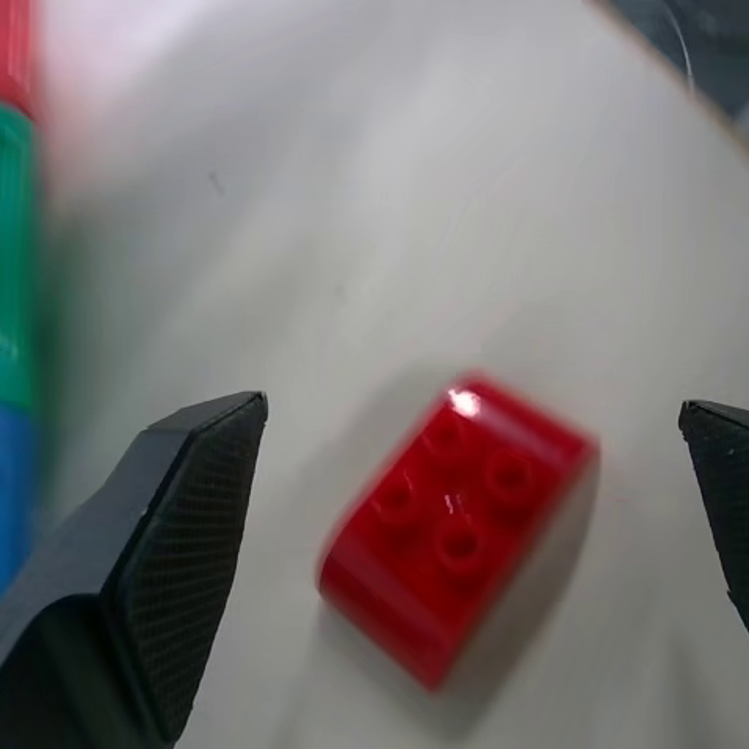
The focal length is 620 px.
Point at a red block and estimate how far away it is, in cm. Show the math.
Position in the image: (422, 557)
Edges: (369, 634), (527, 405)
Size in the image = √((527 − 369)² + (634 − 405)²) = 278 px
Actual size ≈ 5.8 cm
Distance from the camera = focal length × actual size ÷ size in the image = 620 × 5.8 ÷ 278 = 12.9 cm
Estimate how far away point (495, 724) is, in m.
0.12
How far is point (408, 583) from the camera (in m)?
0.12
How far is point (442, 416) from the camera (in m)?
0.14
